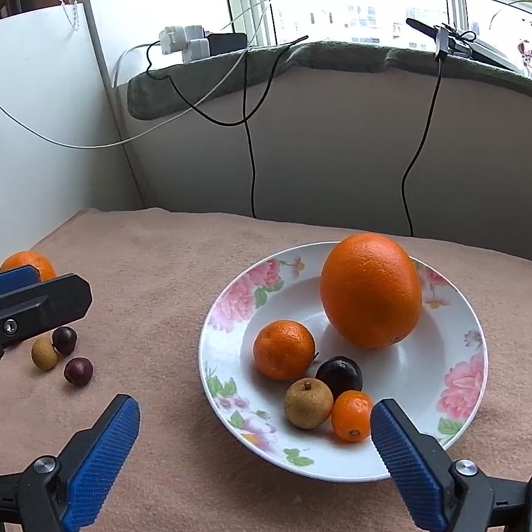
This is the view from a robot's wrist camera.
Q: Identify which is larger in the physical world, the large orange seen at x=369, y=282 or the small tan fruit seen at x=309, y=399.
(1) the large orange (2) the small tan fruit
A: (1)
Q: which way does the small tan fruit seen at x=309, y=399 need to move to get to the flowered white plate seen at x=432, y=373? left or right?
(1) right (2) left
A: (1)
Q: Looking at the picture, is the flowered white plate seen at x=432, y=373 down or up from the large orange seen at x=369, y=282? Just say which.
(1) down (2) up
A: (1)
Q: In the photo, compared with the large orange seen at x=369, y=282, is the small tan fruit seen at x=309, y=399 down or up?
(1) up (2) down
A: (2)
